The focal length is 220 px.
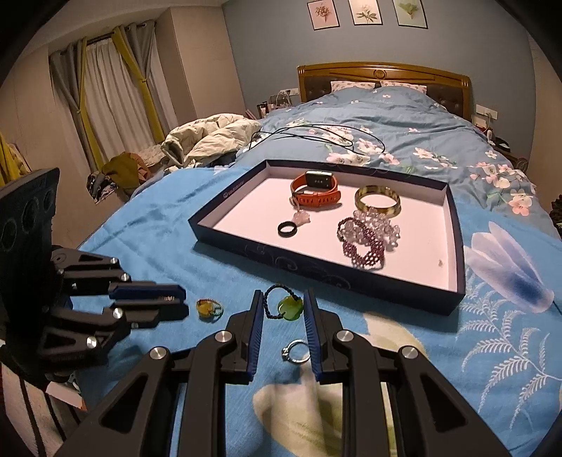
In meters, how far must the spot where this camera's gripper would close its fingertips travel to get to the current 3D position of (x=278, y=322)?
0.046

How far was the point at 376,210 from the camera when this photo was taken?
0.230 meters

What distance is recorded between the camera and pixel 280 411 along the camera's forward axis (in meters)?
0.112

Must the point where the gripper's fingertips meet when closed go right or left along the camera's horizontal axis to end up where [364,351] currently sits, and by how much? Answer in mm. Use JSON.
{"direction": "right", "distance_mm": 29}

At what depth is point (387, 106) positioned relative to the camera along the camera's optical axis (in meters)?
1.093

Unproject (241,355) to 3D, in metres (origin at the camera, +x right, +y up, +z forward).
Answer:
(-0.015, -0.042, 0.072)

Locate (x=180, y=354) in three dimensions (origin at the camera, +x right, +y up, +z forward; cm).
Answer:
(-4.1, -4.5, 7.1)

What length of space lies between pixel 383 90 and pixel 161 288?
6.539 ft

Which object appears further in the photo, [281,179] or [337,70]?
[337,70]

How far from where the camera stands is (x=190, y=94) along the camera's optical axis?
1837mm

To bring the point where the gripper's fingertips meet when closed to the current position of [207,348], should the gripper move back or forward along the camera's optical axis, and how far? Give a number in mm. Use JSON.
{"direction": "back", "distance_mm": 59}

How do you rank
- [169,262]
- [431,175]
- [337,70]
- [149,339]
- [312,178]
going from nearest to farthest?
[149,339], [169,262], [312,178], [431,175], [337,70]

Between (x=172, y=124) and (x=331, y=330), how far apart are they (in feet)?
9.540

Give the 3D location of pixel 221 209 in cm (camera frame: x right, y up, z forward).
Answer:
(-8.5, 4.7, 29.1)

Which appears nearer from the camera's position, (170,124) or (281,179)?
(281,179)

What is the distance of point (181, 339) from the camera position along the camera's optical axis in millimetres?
164

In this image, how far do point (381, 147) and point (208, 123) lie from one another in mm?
769

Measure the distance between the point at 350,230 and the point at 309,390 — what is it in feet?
0.519

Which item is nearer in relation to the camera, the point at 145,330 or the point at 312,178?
the point at 145,330

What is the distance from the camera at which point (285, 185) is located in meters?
0.330

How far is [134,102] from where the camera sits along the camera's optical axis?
1.634m

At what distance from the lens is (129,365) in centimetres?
14.3

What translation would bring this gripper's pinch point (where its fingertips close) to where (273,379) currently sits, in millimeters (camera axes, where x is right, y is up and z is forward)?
(-7, -59, 2)

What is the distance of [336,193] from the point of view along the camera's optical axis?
0.261 m

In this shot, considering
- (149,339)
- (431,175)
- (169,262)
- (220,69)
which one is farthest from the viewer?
(220,69)

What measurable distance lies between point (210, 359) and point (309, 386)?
0.303 feet

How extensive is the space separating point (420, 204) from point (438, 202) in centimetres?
3.0
